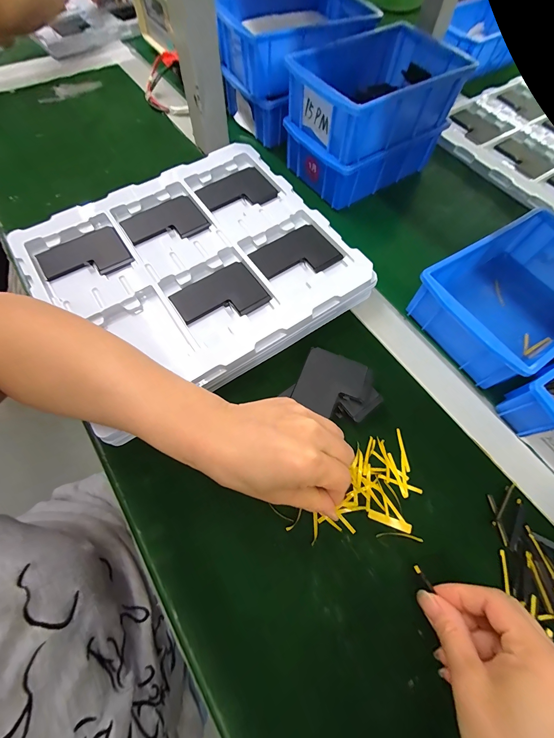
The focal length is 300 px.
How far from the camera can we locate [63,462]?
536 mm

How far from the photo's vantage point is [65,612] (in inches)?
7.63

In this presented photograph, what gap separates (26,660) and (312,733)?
0.605ft

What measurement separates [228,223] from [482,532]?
403 millimetres

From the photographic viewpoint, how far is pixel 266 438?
0.198 meters

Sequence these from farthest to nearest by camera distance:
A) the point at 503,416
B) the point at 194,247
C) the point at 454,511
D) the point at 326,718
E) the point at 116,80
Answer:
the point at 116,80 → the point at 194,247 → the point at 503,416 → the point at 454,511 → the point at 326,718

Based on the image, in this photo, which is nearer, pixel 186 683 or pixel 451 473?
pixel 451 473

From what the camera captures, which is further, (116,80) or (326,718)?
(116,80)

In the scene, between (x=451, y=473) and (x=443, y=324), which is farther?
(x=443, y=324)

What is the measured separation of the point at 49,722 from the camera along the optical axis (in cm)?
16.5

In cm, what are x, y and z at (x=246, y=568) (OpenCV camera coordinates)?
(-2.5, 16.1, 24.1)

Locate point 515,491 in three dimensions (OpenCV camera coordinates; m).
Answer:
(0.215, 0.110, 0.270)

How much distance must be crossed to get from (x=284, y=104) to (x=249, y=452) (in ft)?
1.565

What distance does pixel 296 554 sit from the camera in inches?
9.66

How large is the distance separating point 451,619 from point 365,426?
146 mm

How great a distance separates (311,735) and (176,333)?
12.76 inches

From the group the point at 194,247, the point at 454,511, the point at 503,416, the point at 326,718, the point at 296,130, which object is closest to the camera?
the point at 326,718

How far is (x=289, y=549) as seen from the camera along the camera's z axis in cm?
24.7

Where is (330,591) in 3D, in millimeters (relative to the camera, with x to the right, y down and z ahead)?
(42, 177, 237)

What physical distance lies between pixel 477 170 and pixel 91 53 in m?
0.712

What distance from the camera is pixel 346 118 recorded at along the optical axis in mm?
319

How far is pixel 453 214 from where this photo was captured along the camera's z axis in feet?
1.440

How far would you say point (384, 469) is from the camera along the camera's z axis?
0.276 metres
